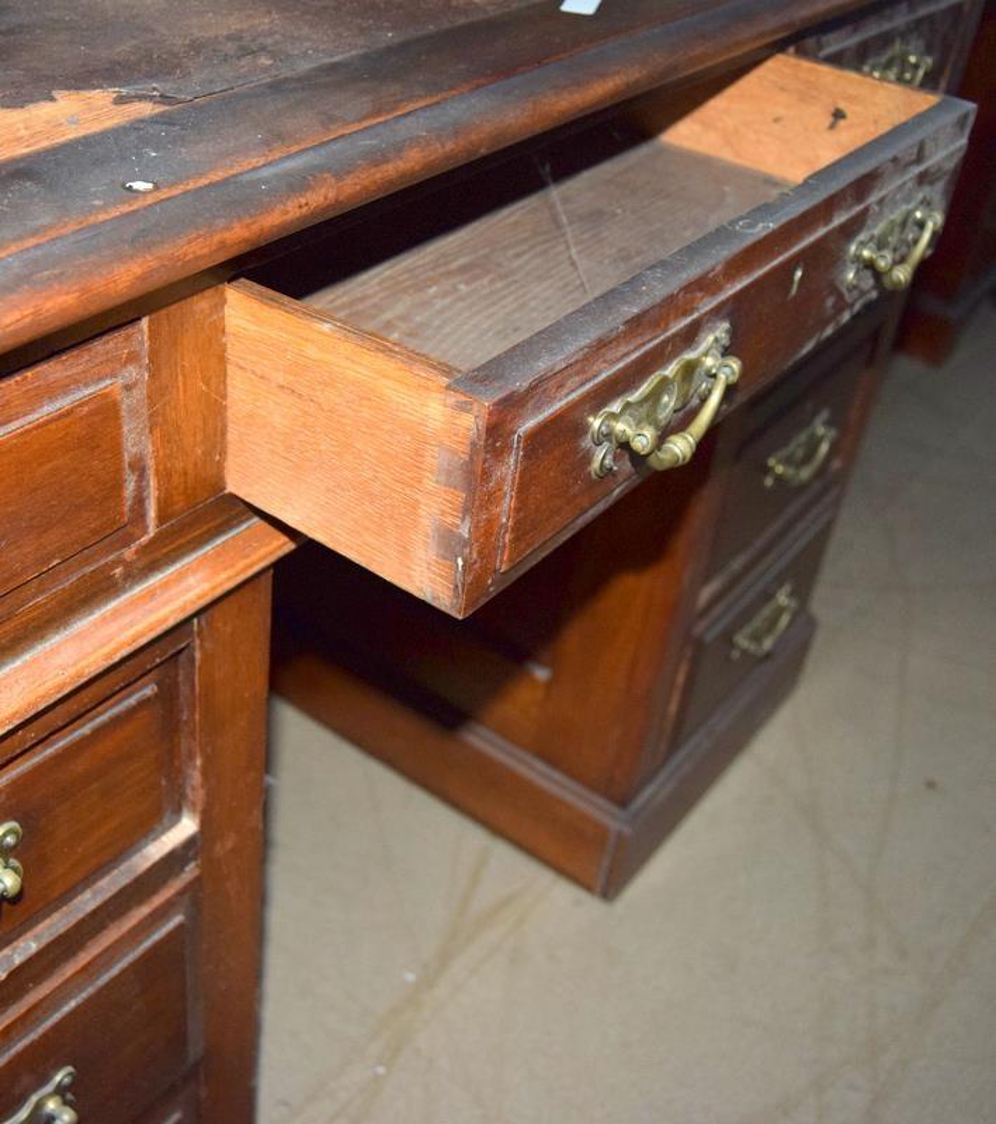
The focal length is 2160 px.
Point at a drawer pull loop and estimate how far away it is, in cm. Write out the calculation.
Location: (663, 405)
Opposite edges: (592, 474), (729, 337)
Apparent span = sqrt((729 - 592)**2 + (474 - 337)**2) = 194 px
True span ~ 10.5 cm
Distance from the camera = focal length * true span / apparent span = 2160 * 10.5 / 194 = 116.9 cm
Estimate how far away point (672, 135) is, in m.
1.542
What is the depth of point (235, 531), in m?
1.178
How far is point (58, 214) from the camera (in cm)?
100.4
